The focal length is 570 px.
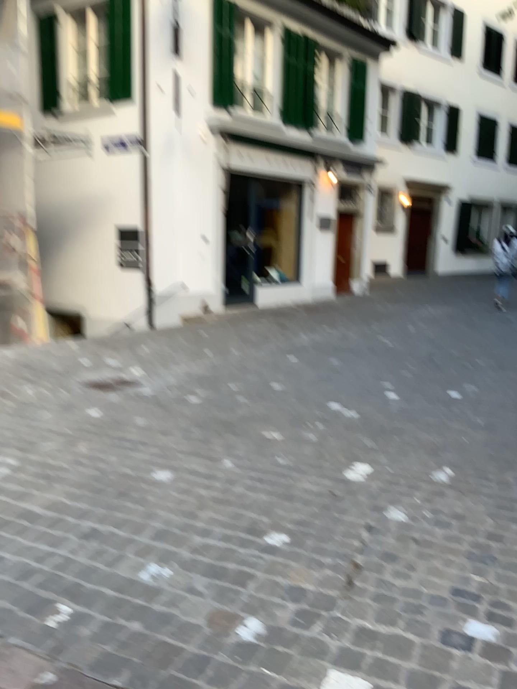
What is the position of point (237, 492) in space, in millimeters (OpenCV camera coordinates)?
(-98, 746, 2754)

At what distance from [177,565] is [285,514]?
1.93 feet

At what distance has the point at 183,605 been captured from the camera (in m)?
1.89

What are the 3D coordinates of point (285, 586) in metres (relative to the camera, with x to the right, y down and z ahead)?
(0.10, 0.86, 1.99)

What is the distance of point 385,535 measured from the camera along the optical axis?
7.71 feet

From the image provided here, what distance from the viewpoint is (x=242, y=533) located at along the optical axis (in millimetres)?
2363

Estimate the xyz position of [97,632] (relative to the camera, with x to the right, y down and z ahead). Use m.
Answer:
(-0.49, 0.91, 1.77)

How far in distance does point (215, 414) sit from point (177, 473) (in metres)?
1.14

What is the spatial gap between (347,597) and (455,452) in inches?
66.0

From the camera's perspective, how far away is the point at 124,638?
1743 millimetres

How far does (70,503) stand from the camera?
262 centimetres

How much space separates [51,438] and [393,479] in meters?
2.03

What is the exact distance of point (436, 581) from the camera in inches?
79.8

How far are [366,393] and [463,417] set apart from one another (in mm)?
861

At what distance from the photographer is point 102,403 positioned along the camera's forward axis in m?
4.33

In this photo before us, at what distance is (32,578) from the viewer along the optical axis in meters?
2.05

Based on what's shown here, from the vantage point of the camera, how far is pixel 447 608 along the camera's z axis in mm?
1877
